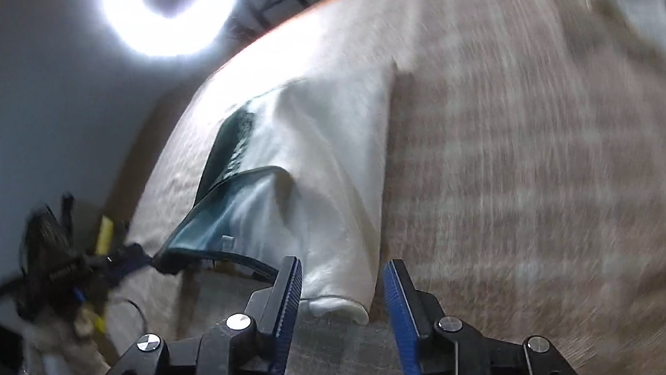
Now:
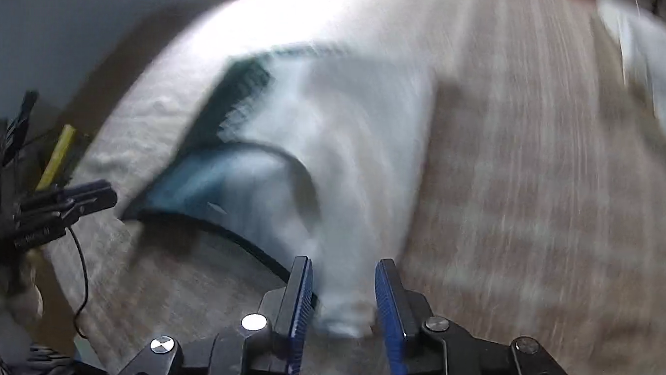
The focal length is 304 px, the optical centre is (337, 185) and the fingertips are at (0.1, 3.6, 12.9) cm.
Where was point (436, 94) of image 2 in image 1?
[391, 93]
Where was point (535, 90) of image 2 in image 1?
[493, 54]
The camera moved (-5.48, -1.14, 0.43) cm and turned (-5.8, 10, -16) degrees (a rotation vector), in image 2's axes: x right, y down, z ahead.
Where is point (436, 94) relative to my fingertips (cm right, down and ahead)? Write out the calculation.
In image 1: (391, 93)
Lens distortion: small
With the camera's turn undone = (391, 93) rotated by (5.8, -10, 16) degrees = (367, 73)
Disparity in x = 367 - 436 = -69 px
Pixels from centre = 367 - 337 = 30 px
Depth = (focal length * move right - pixels from centre * move ahead) / disparity = (304 * (-5.48) - 30 * 0.43) / (-69) = (-1665.92 - 12.9) / (-69) = -1678.82 / (-69) = 24.3 cm
Right of the camera ≈ 8.5 cm
Down from the camera ≈ -7.8 cm
From the fingertips = (right, down, depth) - fingertips = (8.5, -7.8, 24.3) - (0.1, 3.6, 12.9) = (8.4, -11.4, 11.4) cm
Is that point where the fingertips would close? no
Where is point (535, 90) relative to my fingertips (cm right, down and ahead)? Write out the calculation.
In image 1: (493, 54)
Lens distortion: too large to triangulate
Depth ≈ 21.5 cm
Right of the camera ≈ 17.4 cm
Down from the camera ≈ -8.3 cm
From the fingertips = (right, down, depth) - fingertips = (17.4, -8.3, 21.5) - (0.1, 3.6, 12.9) = (17.3, -11.9, 8.6) cm
Is that point where the fingertips would close? no
